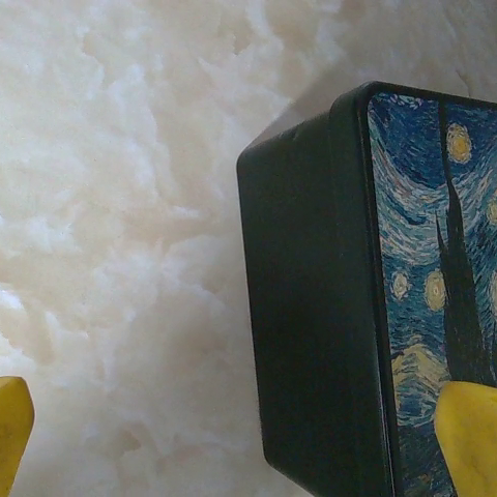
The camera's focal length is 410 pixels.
### Report the distance the painted box at 444,269 lies ahead of the fingertips along the gripper's heading.
7.3 cm

### Operator check: the painted box at 444,269 left or right of TCP?
Right

